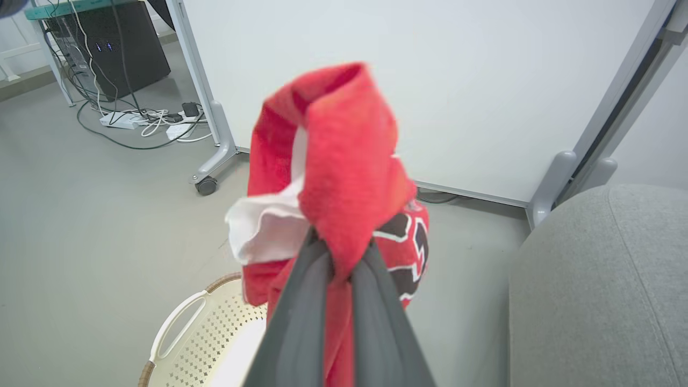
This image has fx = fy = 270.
* **point <564, 258> depth estimate:** 320mm.
* **lens-to-point <465, 51> distance:** 513mm.
* **point-to-point distance point <148, 22>–point <609, 88>:** 2223mm.
* **shallower of point <609, 88> and point <68, 291>:** Point <609, 88>.
* **farther one between point <86, 79> and point <148, 22>:** Point <148, 22>.
* **spatial distance point <565, 146> to point <68, 291>:** 1197mm.
